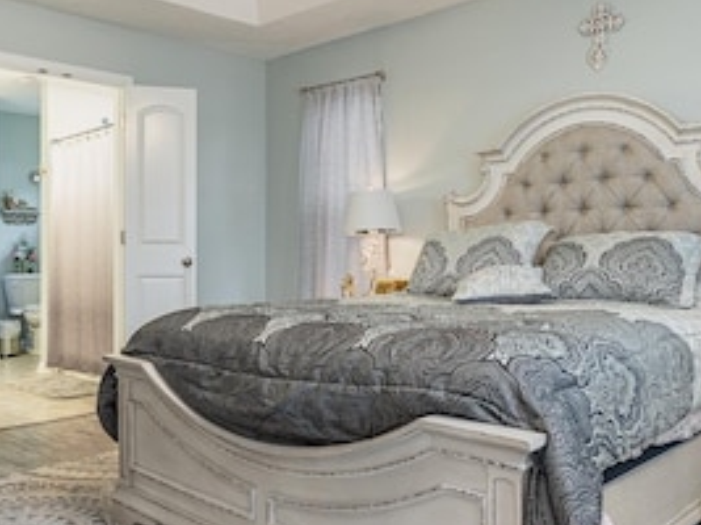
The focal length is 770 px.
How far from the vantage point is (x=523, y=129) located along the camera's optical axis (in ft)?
13.4

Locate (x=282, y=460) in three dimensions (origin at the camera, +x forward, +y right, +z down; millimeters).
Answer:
(2145, -198, 551)

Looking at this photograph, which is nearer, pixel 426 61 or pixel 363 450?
pixel 363 450

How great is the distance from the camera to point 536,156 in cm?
403

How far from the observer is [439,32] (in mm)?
4563

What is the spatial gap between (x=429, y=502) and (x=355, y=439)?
0.25 meters

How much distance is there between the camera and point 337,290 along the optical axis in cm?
509

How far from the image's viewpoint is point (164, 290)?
191 inches

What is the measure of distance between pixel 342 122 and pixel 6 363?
12.2 feet

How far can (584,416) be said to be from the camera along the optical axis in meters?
1.77

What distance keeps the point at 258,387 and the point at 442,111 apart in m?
2.79

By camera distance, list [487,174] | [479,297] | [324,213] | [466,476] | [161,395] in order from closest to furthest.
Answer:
[466,476] < [161,395] < [479,297] < [487,174] < [324,213]

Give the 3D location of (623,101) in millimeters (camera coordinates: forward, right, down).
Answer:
(3743, 1284, -774)

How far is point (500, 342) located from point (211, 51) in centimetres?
406

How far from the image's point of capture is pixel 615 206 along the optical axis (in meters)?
3.75

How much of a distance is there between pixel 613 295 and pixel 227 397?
5.45ft

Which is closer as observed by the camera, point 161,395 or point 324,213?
point 161,395

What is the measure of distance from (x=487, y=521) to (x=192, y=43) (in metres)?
4.25

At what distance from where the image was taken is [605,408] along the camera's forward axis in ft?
6.19

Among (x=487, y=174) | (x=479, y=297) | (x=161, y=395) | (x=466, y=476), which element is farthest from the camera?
(x=487, y=174)

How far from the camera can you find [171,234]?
485 cm

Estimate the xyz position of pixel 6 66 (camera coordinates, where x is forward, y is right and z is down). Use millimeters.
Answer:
(4137, -1946, -1105)

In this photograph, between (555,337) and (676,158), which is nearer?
(555,337)
